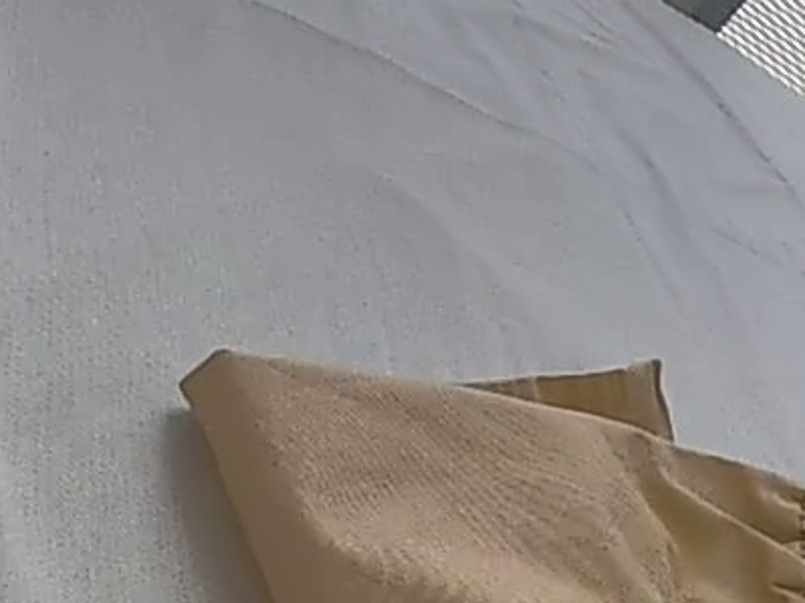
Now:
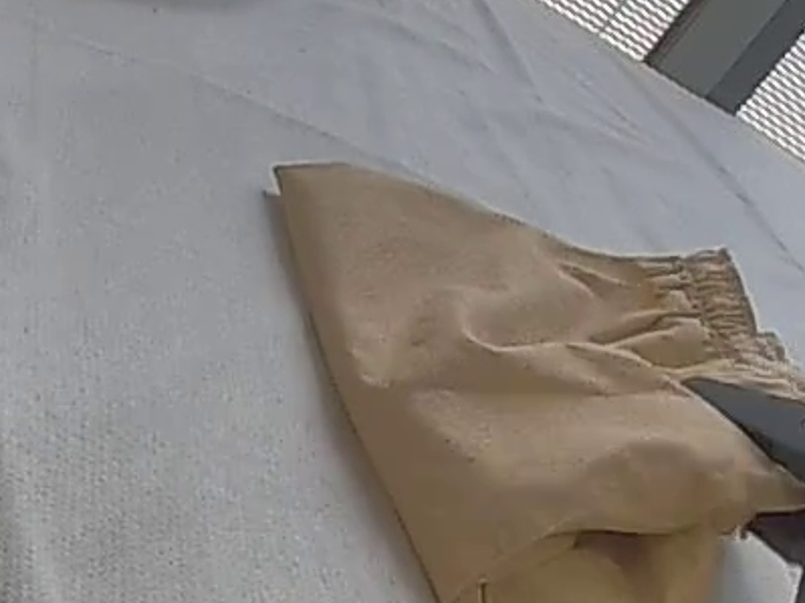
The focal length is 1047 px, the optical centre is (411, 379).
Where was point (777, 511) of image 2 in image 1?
moved
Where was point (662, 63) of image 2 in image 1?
out of view
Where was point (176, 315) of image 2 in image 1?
[134, 187]
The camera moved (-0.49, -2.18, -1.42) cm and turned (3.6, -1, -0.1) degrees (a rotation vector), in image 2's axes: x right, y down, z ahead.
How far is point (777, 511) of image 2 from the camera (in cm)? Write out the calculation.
Match in image 1: it moved, so can't triangulate
Depth by eye ≈ 40.2 cm
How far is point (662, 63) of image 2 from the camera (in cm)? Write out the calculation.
Match in image 1: out of view, so can't triangulate
Depth by eye ≈ 148.0 cm
